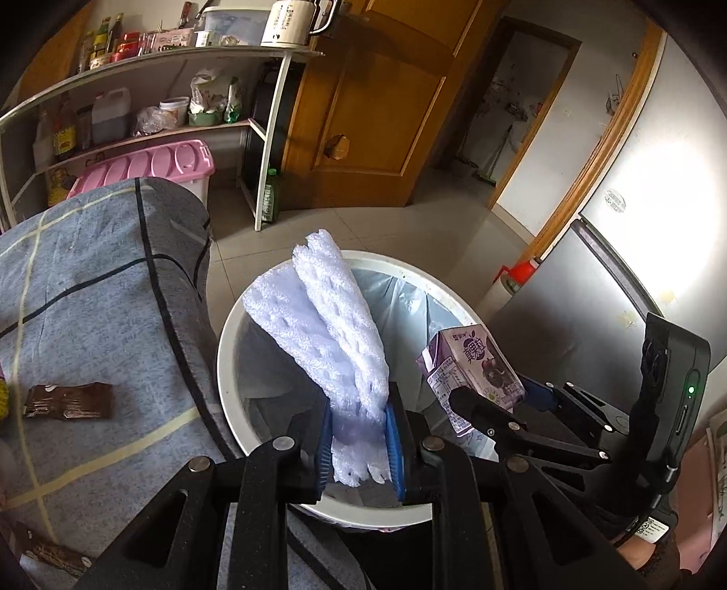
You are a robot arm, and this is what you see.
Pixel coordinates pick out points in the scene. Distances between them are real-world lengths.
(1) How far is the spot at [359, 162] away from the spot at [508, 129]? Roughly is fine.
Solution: 2.79m
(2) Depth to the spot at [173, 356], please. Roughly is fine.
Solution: 0.15m
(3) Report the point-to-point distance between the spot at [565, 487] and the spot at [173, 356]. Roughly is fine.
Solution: 0.23m
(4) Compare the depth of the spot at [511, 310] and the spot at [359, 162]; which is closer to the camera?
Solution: the spot at [511, 310]
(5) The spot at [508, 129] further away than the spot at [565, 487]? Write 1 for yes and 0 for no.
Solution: 1
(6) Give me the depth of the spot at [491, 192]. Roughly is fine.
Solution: 2.68m
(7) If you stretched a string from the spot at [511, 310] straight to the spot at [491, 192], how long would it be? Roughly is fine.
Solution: 2.70m
